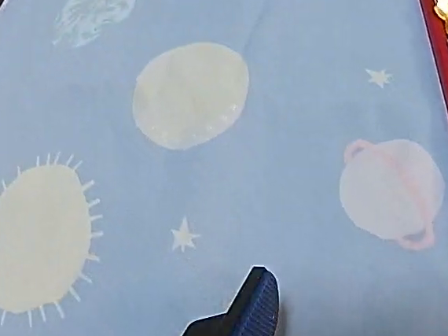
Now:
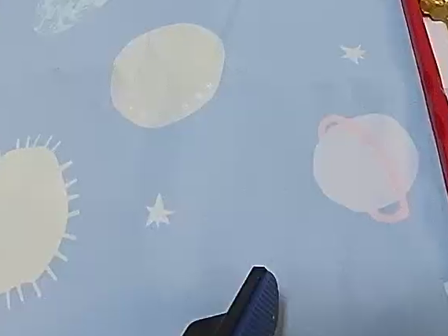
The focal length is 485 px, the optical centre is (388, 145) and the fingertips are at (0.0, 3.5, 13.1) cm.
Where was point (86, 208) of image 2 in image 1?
[109, 229]
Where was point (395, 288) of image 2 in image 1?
[419, 314]
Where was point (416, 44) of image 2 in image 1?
[441, 68]
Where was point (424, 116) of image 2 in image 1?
out of view
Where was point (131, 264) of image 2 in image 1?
[157, 287]
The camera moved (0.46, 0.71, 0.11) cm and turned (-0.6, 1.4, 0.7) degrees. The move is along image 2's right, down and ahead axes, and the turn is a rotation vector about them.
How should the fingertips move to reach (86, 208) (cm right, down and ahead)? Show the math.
Same point in image 1: (109, 229)
Lens distortion: too large to triangulate
Estimated depth ≈ 14.5 cm
Right of the camera ≈ -10.6 cm
Down from the camera ≈ 2.2 cm
From the fingertips = (right, down, depth) − fingertips = (-10.6, 2.2, 14.5) − (0.0, 3.5, 13.1) = (-10.6, -1.3, 1.4) cm
Between the fingers? no
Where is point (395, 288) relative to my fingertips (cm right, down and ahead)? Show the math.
Same point in image 1: (419, 314)
Lens distortion: too large to triangulate
Estimated depth ≈ 13.7 cm
Right of the camera ≈ 0.2 cm
Down from the camera ≈ 4.2 cm
From the fingertips = (right, down, depth) − fingertips = (0.2, 4.2, 13.7) − (0.0, 3.5, 13.1) = (0.2, 0.7, 0.6) cm
Between the fingers? yes
